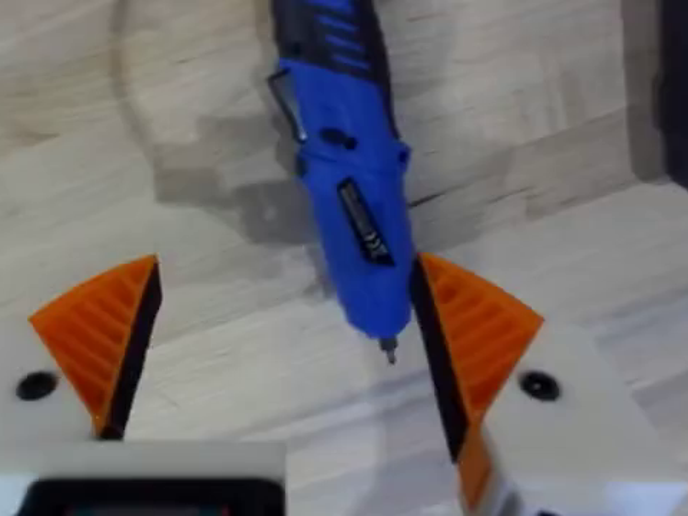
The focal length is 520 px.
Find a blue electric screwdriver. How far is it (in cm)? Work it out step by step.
Location: (330, 85)
Edges: (306, 187), (407, 163)
Apparent size = √((407 − 306)² + (187 − 163)²) = 104 px
Physical size ≈ 5.0 cm
Depth = focal length × physical size ÷ apparent size = 520 × 5.0 ÷ 104 = 25.0 cm
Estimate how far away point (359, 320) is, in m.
0.282
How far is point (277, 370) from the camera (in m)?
0.337
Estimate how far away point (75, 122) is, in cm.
27.5
